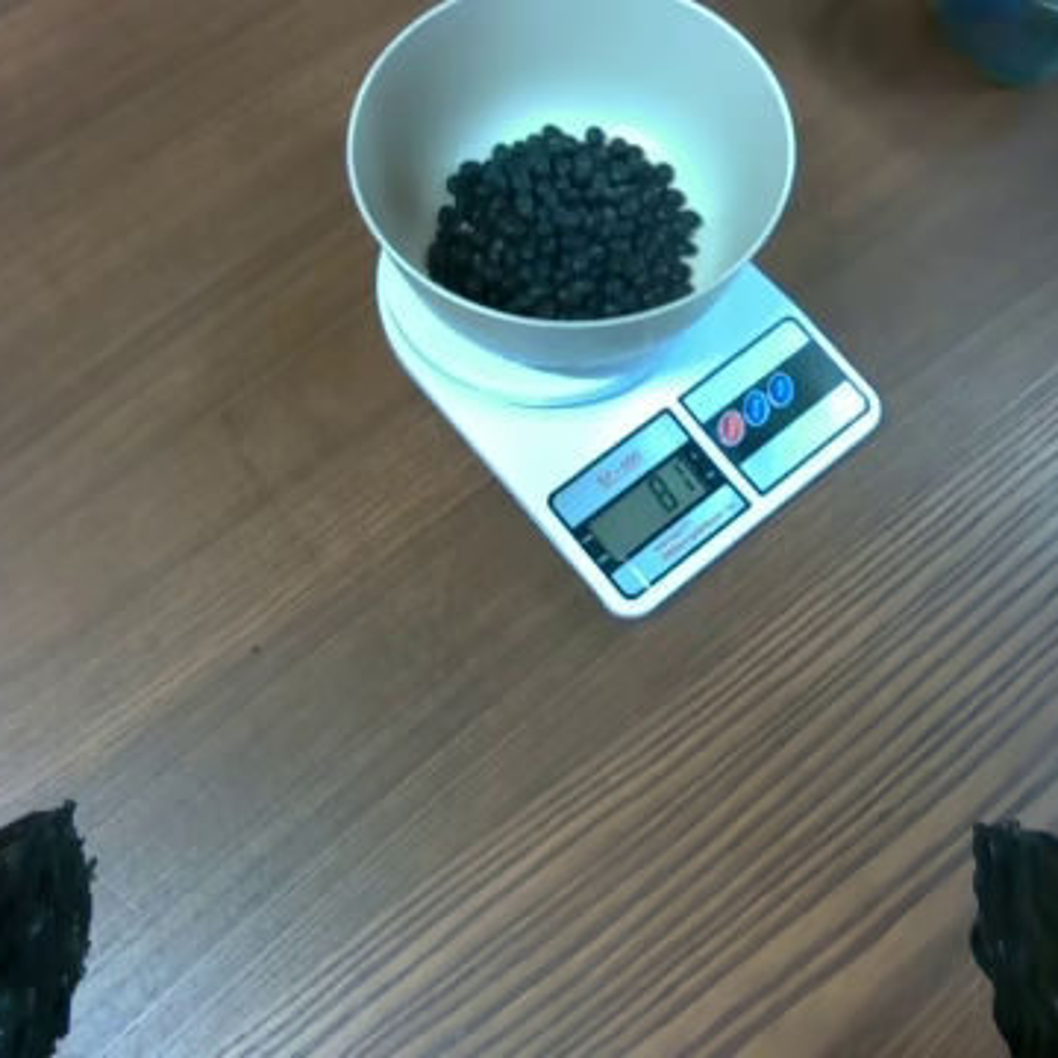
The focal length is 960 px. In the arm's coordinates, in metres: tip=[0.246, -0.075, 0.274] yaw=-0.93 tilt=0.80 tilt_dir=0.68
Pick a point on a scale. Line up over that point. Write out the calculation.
Scale: at (712, 468)
Where the gripper would land: (571, 870)
Offset right in the image ≈ 0.058 m
Offset up in the image ≈ 0.159 m
Image right, in the arm's axes = (cos(yaw), sin(yaw)) = (cos(-0.93), sin(-0.93)) = (0.598, -0.802)
Image up, in the arm's axes = (-sin(yaw), cos(yaw)) = (0.802, 0.598)
Move = offset right × image right + offset up × image up = 0.058 × (0.598, -0.802) + 0.159 × (0.802, 0.598) = (0.162, 0.049) m
New position = tip + move = (0.246, -0.075) + (0.162, 0.049) = (0.408, -0.026) m
Distance to move = √(0.162² + 0.049²) = 0.169 m
Lined up to begin with (within 0.02 m)? 0.169 ≥ 0.02, so no
